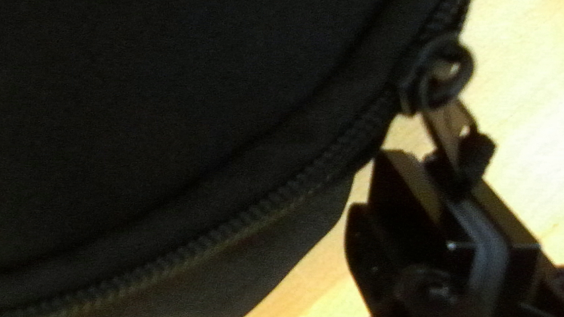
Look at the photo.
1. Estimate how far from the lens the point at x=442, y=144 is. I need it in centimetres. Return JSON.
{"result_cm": 14.5}
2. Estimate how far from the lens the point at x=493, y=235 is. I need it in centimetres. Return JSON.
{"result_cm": 13.3}
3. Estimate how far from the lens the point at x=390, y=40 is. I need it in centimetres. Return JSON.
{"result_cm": 13.3}
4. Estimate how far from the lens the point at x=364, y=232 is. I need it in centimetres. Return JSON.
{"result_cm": 14.9}
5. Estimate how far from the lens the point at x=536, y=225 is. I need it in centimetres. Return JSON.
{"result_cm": 25.9}
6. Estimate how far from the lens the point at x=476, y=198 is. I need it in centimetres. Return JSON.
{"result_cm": 14.3}
